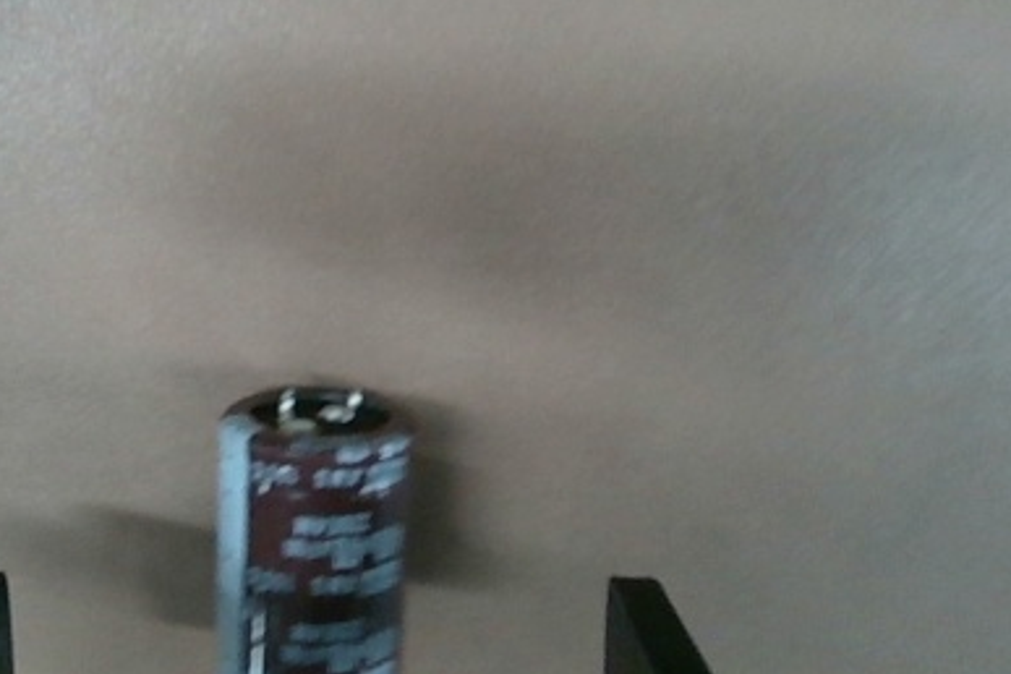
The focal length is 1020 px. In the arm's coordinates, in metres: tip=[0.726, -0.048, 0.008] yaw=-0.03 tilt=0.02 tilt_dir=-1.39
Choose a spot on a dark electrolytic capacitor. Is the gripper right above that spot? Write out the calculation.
Dark electrolytic capacitor: at (314, 458)
Going straight down, the gripper lands at: (307, 631)
Gap right in the image ≈ 0.003 m
Gap up in the image ≈ 0.035 m
Image right, in the arm's axes = (cos(yaw), sin(yaw)) = (cos(-0.03), sin(-0.03)) = (1.000, -0.030)
Image up, in the arm's axes = (-sin(yaw), cos(yaw)) = (0.030, 1.000)
Move = gap right × image right + gap up × image up = 0.003 × (1.000, -0.030) + 0.035 × (0.030, 1.000) = (0.004, 0.035) m
New position = tip + move = (0.726, -0.048) + (0.004, 0.035) = (0.730, -0.013) m
Distance to move = √(0.004² + 0.035²) = 0.035 m
Lined up (within 0.02 m)? 0.035 ≥ 0.02, so no
